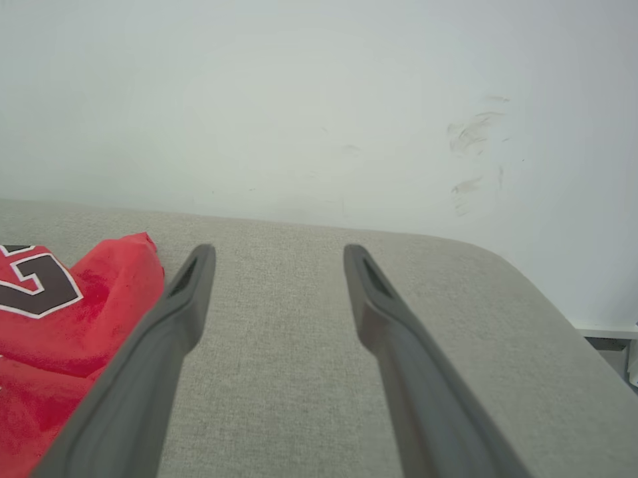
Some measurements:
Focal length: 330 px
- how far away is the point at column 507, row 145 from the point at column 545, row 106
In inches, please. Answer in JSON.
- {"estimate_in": 2.9}
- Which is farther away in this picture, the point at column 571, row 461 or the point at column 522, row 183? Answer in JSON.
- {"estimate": "point at column 522, row 183"}
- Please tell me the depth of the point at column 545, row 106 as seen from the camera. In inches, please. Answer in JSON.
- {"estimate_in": 20.9}
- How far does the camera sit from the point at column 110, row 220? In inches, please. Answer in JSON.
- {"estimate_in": 14.4}
